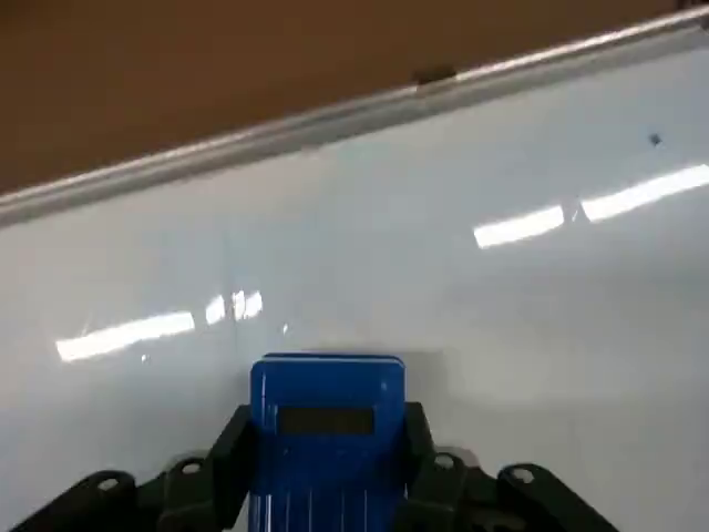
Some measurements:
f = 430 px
Operator: Is it the case that the point at <71, 144> is closer to the camera than the blue eraser at <327, 426>? Reply YES or NO.
Robot: NO
Operator: Is it the case that the point at <676, 320> is closer to the camera than the point at <2, 311>? Reply YES or NO.
Robot: YES
Operator: Is it the case that the point at <341, 70> is closer to the camera than the point at <575, 198>? Reply YES or NO.
Robot: NO
Operator: Is the camera more than 40 centimeters away from the point at <368, 325>? Reply YES or NO.
Robot: NO
Operator: Tell me the distance between the camera and the point at <180, 171>. In cm, please. A rough figure will do.
Robot: roughly 20 centimeters
Operator: how far apart the point at <368, 325> and the blue eraser at <327, 426>
In cm, please. A rough figure will do.
Robot: roughly 6 centimeters
Operator: how far is the point at <676, 320> from the point at <71, 144> in real life
In cm, please. A rough figure will do.
Robot: roughly 29 centimeters
